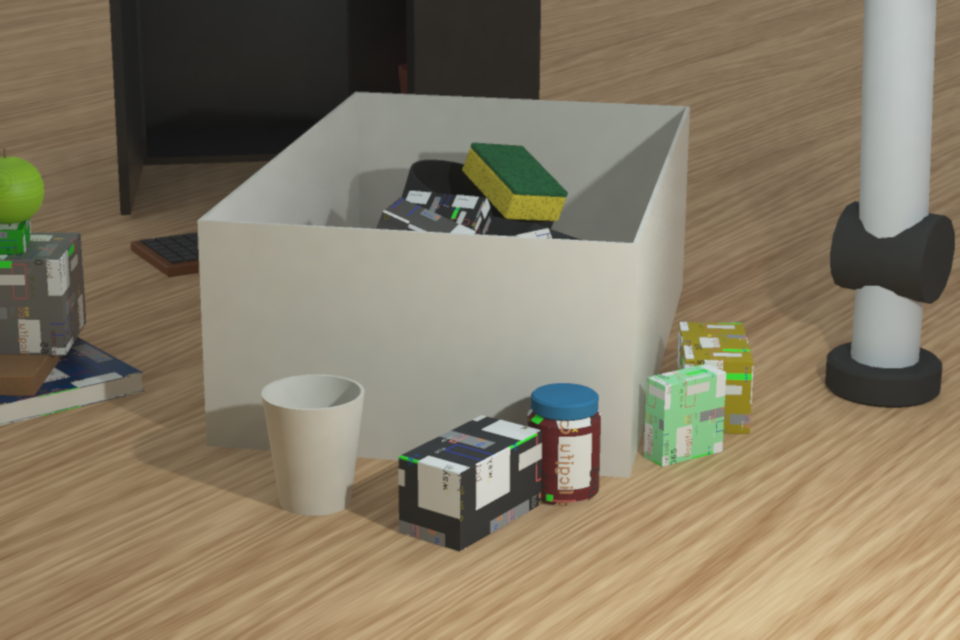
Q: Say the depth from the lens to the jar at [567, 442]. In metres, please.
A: 1.66
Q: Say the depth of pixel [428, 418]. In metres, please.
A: 1.77
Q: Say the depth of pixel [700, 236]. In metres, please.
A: 2.53
